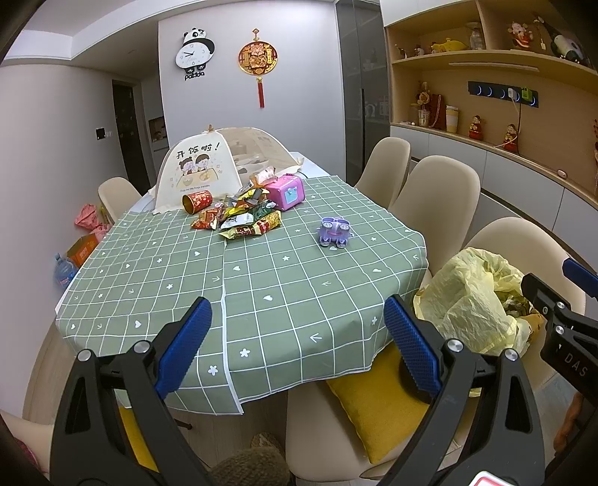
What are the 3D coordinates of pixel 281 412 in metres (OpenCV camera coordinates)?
(-0.049, 0.545, 0.569)

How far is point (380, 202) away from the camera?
1283mm

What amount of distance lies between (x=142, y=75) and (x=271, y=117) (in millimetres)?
3260

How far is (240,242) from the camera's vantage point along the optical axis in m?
0.515

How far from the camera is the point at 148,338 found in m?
0.286

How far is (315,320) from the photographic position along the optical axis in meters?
0.319

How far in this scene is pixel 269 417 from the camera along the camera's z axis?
557 mm

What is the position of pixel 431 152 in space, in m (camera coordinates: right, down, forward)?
(0.764, -0.486, 1.075)

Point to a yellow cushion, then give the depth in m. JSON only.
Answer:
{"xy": [378, 404], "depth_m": 0.366}

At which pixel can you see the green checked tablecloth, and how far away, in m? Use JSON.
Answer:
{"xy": [262, 284], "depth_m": 0.393}

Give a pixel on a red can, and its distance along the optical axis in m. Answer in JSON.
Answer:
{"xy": [197, 201], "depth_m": 0.665}

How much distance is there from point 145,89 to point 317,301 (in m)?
4.891

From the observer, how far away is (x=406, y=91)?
1.247 metres

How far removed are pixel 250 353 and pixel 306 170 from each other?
2.854 ft

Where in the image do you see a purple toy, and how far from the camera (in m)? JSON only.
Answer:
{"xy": [335, 233], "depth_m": 0.469}

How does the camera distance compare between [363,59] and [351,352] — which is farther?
[363,59]

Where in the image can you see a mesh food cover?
(224, 165)

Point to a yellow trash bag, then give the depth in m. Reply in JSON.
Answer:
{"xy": [475, 299], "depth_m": 0.231}

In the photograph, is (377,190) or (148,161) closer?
(377,190)

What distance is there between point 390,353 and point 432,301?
7.96 inches

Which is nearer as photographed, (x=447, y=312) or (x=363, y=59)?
(x=447, y=312)

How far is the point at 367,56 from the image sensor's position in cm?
134.1

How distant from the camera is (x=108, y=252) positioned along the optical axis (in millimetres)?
518
